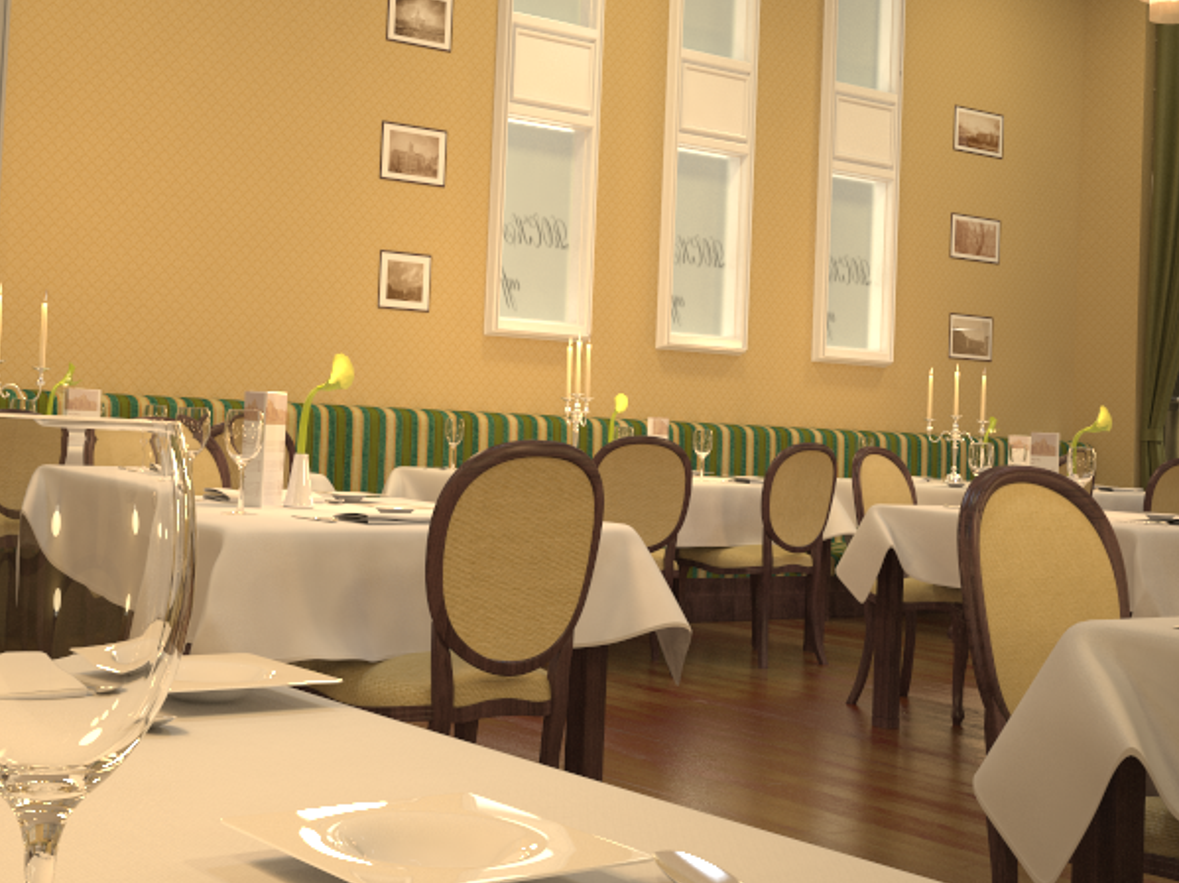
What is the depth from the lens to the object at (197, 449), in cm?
429.5
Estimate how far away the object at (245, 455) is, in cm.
383.7
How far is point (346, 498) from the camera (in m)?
4.57
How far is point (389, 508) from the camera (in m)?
4.01
